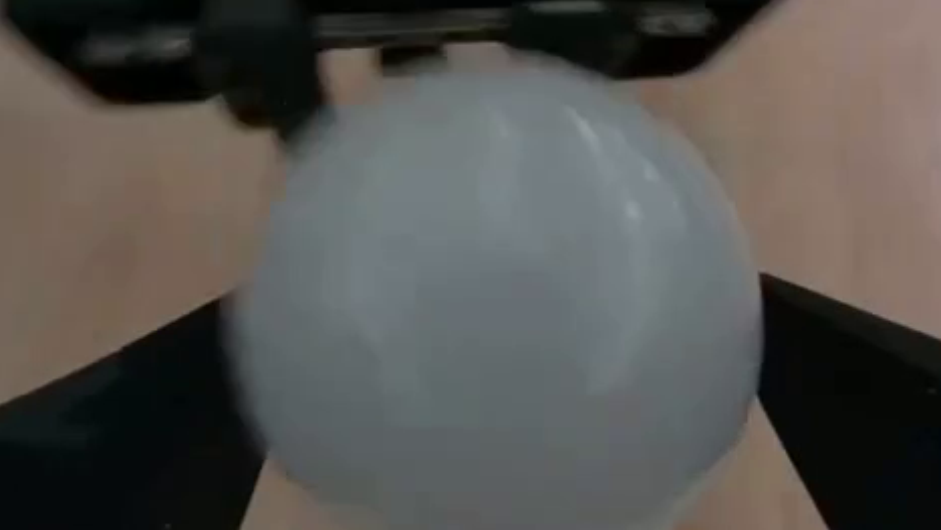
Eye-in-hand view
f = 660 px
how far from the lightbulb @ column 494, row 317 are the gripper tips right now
About 0.033 metres.
